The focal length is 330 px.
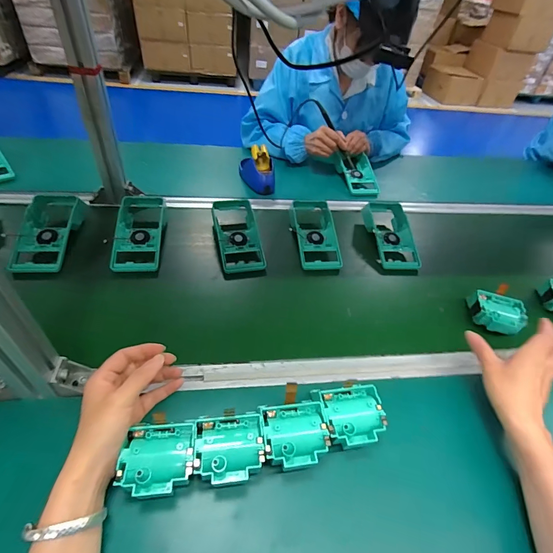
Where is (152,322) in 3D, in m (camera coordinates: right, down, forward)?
(-0.215, 0.080, 0.577)

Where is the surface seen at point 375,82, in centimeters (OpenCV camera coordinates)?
(28.6, -56.0, 95.8)

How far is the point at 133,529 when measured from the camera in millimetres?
325

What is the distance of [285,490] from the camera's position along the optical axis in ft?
1.210

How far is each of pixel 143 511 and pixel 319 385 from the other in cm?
24.2

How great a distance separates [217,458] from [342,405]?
155 millimetres

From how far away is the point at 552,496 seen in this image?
1.111ft

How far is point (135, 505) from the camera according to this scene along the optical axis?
337mm

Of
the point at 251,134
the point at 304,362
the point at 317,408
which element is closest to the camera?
the point at 317,408

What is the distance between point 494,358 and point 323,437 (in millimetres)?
252

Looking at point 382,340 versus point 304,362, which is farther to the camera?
point 382,340

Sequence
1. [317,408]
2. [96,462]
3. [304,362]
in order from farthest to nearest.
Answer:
[304,362] > [317,408] > [96,462]

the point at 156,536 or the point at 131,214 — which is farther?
the point at 131,214

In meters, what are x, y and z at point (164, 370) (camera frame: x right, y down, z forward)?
(-0.137, 0.115, 0.406)

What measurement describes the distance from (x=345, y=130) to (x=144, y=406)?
93.9 centimetres

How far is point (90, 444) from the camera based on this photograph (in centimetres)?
31.6

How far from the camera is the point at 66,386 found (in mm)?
412

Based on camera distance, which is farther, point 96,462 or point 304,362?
point 304,362

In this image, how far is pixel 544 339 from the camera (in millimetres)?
437

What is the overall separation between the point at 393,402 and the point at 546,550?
0.192 metres

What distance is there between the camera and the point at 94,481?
0.309 meters

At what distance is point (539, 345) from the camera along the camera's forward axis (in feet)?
1.409

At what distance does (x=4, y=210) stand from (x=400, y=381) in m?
0.826
